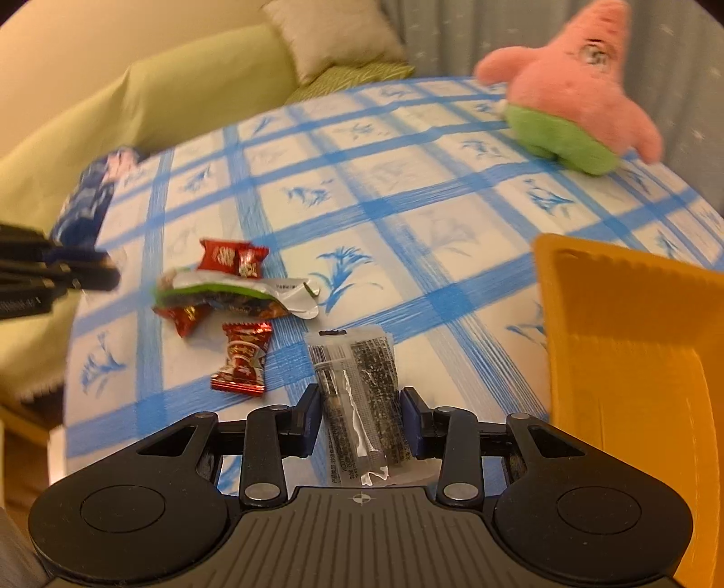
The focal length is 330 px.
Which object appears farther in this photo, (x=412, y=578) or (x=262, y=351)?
(x=262, y=351)

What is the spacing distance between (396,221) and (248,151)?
252 mm

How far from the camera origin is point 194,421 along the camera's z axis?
8.3 centimetres

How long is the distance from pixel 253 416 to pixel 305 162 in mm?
340

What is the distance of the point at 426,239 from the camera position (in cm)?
27.0

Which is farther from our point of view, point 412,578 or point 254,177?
point 254,177

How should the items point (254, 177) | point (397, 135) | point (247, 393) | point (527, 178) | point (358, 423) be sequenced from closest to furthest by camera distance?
point (358, 423), point (247, 393), point (527, 178), point (254, 177), point (397, 135)

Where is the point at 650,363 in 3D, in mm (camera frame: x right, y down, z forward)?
(211, 37, 178)

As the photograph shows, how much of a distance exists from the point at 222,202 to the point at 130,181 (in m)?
0.242

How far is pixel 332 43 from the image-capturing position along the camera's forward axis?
2.871 ft

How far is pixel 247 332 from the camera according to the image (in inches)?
8.38

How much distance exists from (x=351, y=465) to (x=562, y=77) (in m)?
0.394

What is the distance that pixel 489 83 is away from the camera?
32.1 cm

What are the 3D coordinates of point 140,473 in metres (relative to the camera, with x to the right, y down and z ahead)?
(-0.046, 0.034, 0.054)

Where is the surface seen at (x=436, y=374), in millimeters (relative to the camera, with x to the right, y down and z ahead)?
(46, 37, 200)

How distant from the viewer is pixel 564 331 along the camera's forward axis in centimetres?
13.7

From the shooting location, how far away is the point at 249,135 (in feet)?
1.412

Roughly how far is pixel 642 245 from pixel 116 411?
487mm

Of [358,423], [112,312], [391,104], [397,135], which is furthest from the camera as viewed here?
[391,104]

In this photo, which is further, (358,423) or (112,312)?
(112,312)

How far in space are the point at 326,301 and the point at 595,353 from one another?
0.194 meters

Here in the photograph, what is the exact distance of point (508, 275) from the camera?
0.242 meters

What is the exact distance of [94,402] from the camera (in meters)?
0.198
